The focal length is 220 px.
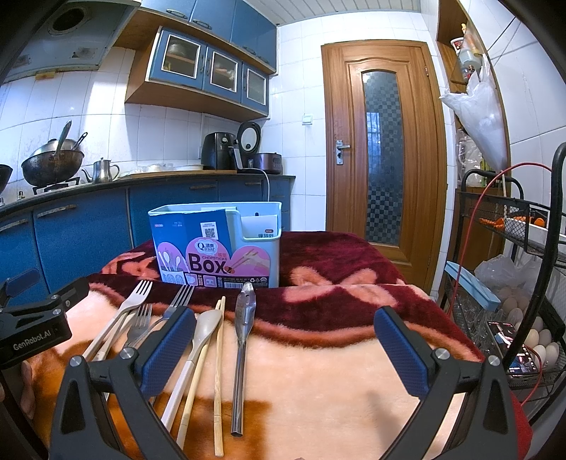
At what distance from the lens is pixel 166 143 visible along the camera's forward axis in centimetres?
117.5

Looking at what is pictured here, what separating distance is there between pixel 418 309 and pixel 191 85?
4.531 feet

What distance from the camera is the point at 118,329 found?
0.556 feet

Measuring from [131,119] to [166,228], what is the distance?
124.1cm

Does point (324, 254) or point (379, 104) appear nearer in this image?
point (324, 254)

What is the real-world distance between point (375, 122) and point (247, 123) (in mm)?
959

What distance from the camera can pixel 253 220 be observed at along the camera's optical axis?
12.52 inches

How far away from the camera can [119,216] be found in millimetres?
598

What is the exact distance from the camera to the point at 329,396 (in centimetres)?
12.1

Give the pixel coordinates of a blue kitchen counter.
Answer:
(88, 219)

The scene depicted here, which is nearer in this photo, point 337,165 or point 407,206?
point 407,206

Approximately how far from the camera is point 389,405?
0.104 m

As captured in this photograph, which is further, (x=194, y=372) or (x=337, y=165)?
(x=337, y=165)

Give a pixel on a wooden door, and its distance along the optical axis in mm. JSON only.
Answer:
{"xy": [382, 149], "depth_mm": 1261}

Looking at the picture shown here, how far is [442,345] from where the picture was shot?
0.489 ft

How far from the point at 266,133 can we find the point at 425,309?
180.2 cm

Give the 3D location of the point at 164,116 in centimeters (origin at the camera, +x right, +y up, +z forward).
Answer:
(-79.4, 86.0, 109.5)

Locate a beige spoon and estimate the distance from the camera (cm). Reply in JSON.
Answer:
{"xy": [198, 350], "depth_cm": 15.9}

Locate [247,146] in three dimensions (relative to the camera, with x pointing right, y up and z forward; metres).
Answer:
(-0.291, 0.790, 1.588)

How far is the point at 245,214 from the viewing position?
1.046 ft
